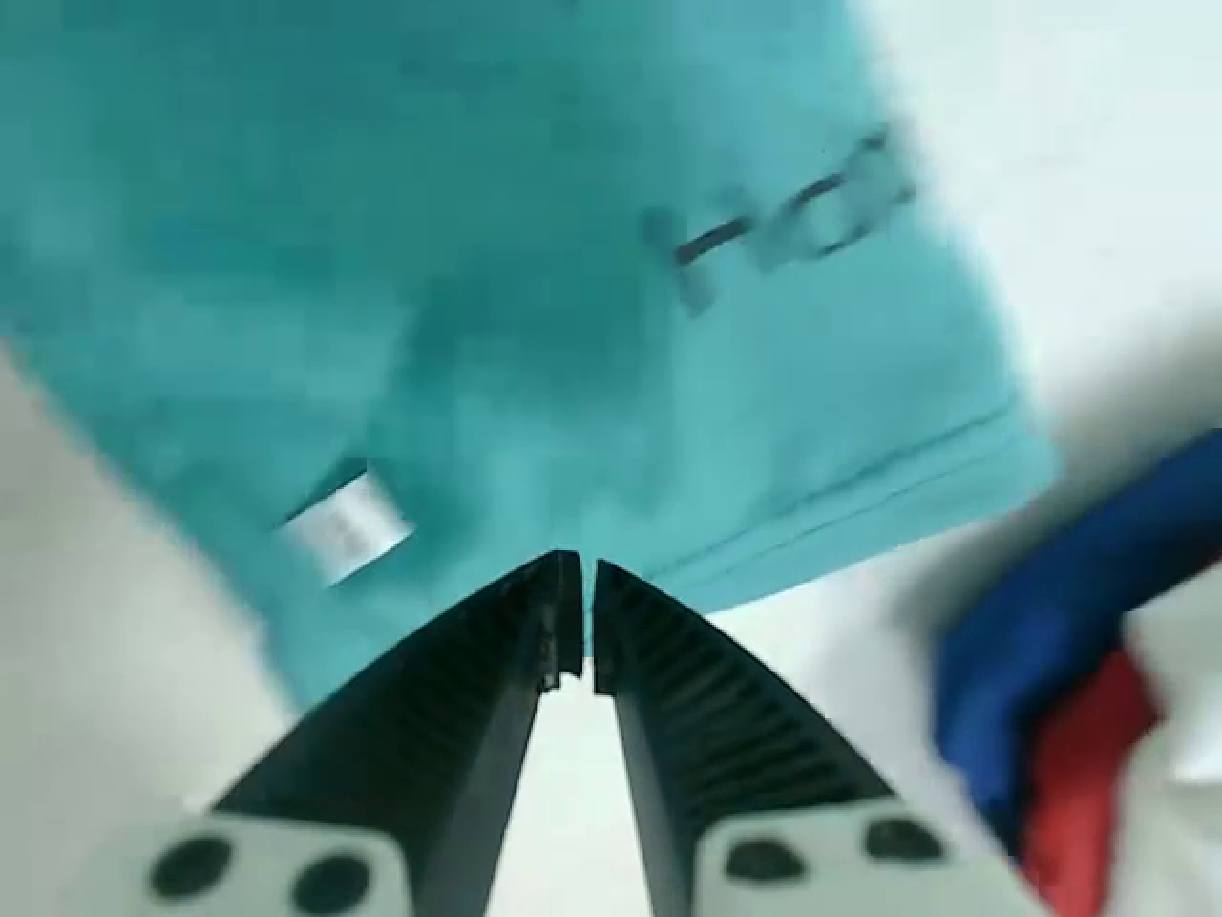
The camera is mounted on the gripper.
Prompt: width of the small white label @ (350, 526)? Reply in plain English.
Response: I'd put it at 19 millimeters.

